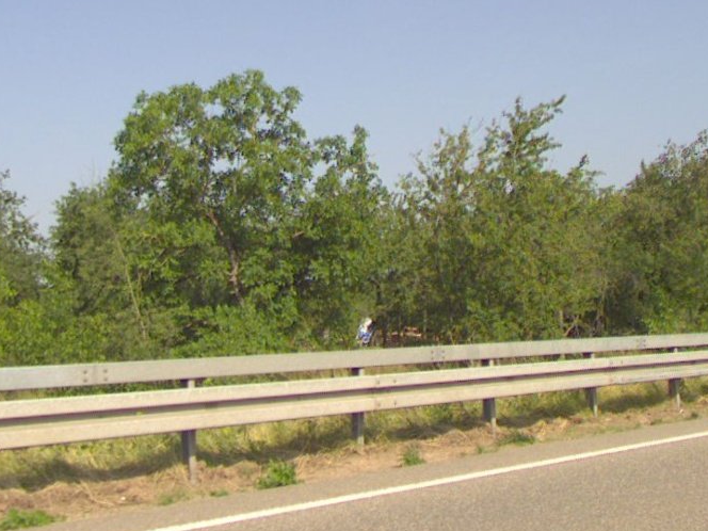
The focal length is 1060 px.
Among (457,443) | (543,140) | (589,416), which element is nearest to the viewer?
(457,443)

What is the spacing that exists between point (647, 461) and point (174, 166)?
32308 mm

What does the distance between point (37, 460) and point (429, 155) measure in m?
30.2

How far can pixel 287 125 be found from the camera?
41.6 metres

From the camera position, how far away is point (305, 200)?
4093cm

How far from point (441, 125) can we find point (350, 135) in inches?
158

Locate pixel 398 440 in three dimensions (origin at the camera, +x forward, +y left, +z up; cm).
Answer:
(1013, -40, -160)

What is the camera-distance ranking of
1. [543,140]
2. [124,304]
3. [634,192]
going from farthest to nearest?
1. [634,192]
2. [543,140]
3. [124,304]

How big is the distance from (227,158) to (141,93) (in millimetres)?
4613

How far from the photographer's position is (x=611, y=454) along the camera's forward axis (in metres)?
9.54

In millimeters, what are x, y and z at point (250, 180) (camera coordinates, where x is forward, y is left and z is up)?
(39828, 4002, 3066)

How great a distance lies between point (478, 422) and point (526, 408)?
130 cm

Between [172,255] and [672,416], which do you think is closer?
[672,416]

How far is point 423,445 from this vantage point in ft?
34.2

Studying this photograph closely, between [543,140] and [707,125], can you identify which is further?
[707,125]

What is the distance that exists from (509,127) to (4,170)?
74.4ft

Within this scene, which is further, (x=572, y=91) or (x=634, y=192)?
(x=634, y=192)

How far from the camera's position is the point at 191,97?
42.8 metres

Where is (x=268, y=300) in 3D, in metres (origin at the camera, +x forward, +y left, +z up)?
(39.23, 3.27, -1.22)

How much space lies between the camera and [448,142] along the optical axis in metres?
40.6

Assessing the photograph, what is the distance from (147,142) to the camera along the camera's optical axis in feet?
131

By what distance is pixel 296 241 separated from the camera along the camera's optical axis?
42.7m

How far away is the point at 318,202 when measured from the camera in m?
41.1
